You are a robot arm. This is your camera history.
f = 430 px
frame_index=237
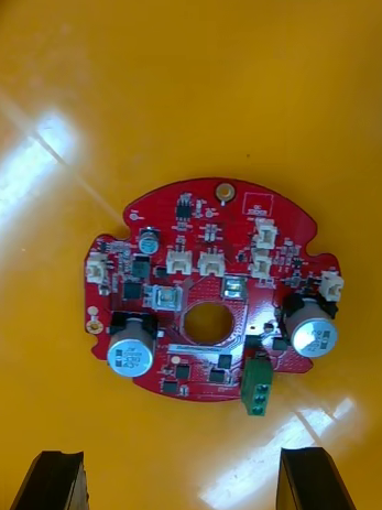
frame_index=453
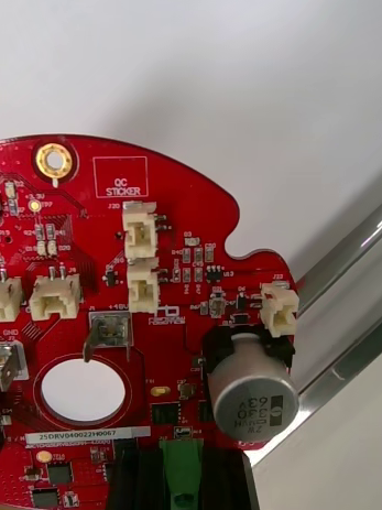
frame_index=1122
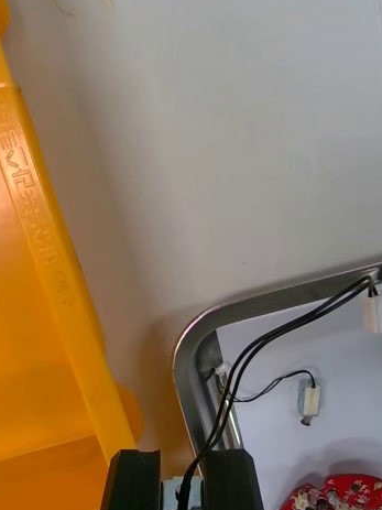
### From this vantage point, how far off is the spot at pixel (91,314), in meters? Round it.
0.20 m

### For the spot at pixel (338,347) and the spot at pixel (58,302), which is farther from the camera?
The spot at pixel (338,347)

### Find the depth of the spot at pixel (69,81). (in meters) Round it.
0.24 m

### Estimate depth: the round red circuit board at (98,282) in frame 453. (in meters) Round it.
0.10 m

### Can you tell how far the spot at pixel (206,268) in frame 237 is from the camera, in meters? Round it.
0.15 m

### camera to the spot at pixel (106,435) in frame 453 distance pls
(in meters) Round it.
0.11 m

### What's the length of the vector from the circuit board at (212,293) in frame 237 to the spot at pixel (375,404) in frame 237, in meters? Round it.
0.09 m

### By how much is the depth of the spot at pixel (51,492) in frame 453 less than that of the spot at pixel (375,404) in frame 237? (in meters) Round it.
0.07 m

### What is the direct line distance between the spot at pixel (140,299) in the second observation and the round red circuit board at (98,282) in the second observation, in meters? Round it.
0.01 m

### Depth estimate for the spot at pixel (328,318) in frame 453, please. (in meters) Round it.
0.16 m

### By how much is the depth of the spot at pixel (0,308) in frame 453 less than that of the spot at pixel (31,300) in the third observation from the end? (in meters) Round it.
0.07 m

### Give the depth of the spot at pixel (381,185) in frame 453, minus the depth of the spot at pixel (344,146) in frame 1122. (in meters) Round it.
-0.09 m

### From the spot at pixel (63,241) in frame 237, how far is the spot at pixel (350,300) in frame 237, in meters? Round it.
0.11 m

